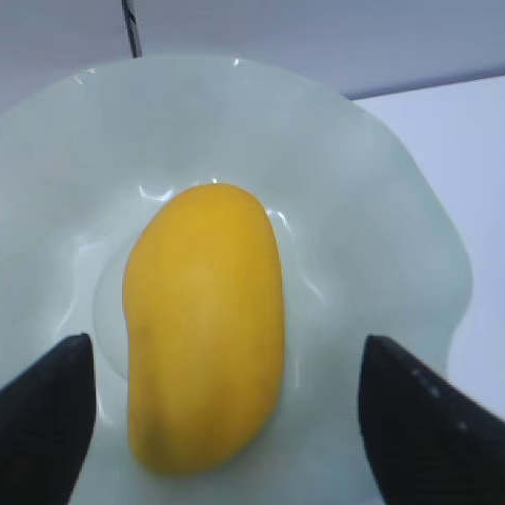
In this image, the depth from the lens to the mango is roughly 19.0 cm.
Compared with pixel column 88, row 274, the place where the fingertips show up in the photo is lower.
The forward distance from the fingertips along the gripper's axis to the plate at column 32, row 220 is 11.9 cm.
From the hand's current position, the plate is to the left.
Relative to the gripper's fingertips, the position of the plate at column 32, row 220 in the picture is higher.
